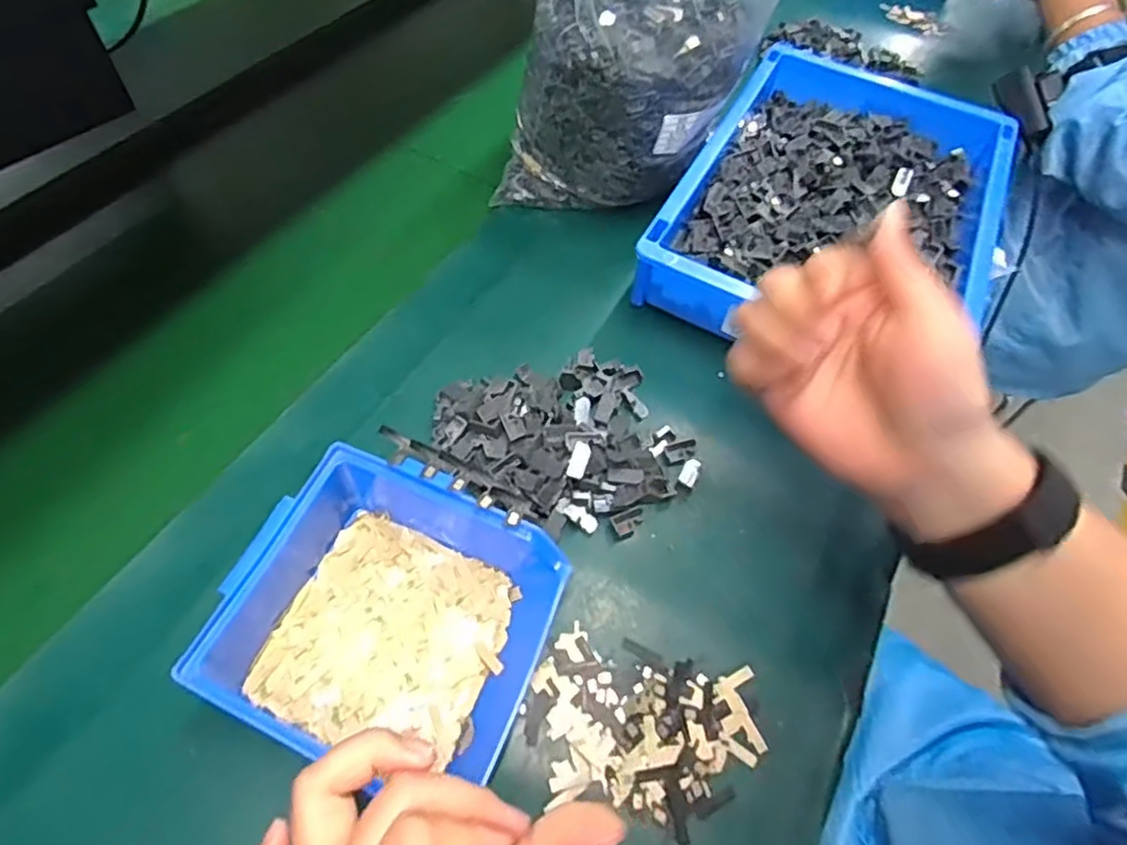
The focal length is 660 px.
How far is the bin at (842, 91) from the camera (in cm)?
50.8
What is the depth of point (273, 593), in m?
0.283
